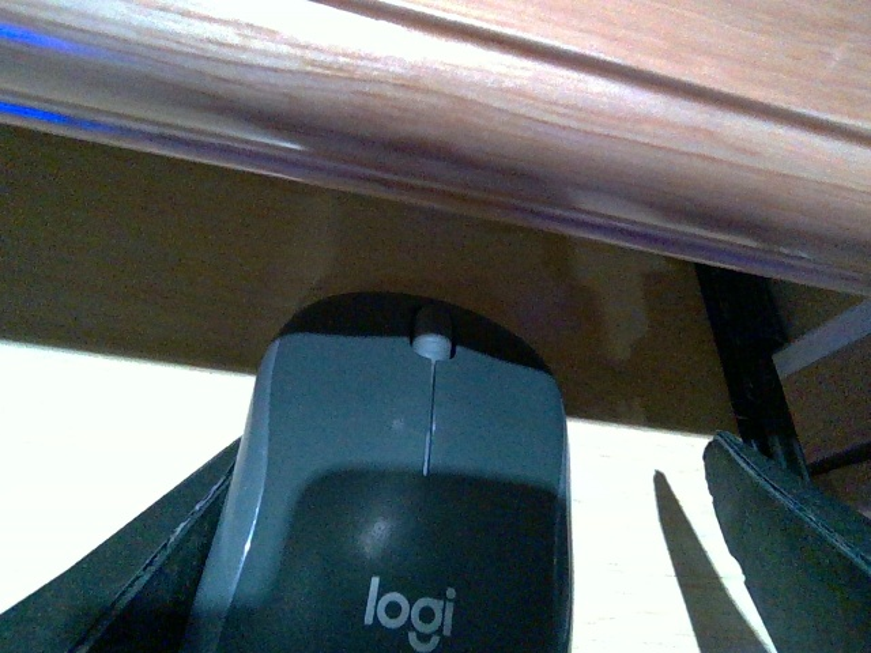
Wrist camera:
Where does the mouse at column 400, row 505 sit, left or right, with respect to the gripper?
left

